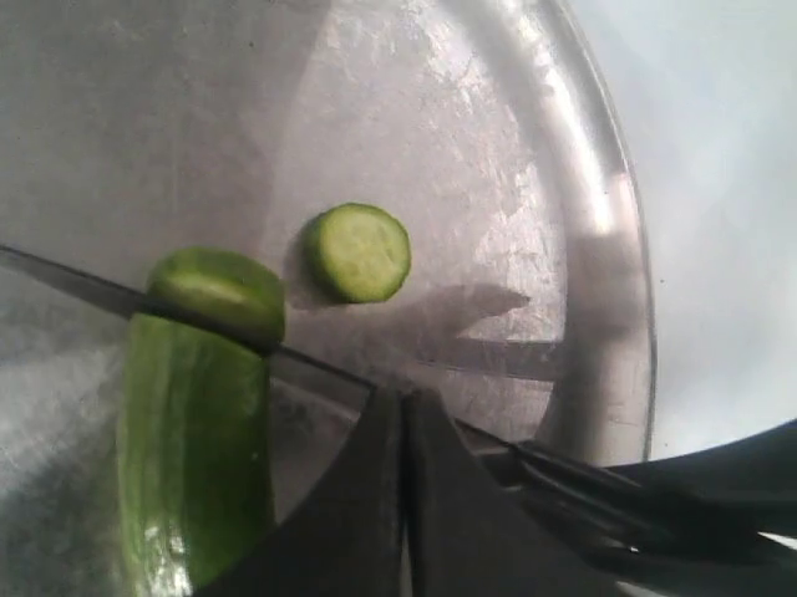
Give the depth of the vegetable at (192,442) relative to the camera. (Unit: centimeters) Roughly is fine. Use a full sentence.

Relative to the camera, the vegetable at (192,442) sits at a depth of 9 cm.

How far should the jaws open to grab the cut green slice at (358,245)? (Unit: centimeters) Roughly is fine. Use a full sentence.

Side to side, the width of the cut green slice at (358,245) is about 2 cm.

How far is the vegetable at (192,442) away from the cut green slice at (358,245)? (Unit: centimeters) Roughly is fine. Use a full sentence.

The distance from the vegetable at (192,442) to the cut green slice at (358,245) is 5 cm.

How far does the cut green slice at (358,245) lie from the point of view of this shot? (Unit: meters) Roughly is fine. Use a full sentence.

Looking through the camera, the cut green slice at (358,245) is about 0.12 m away.

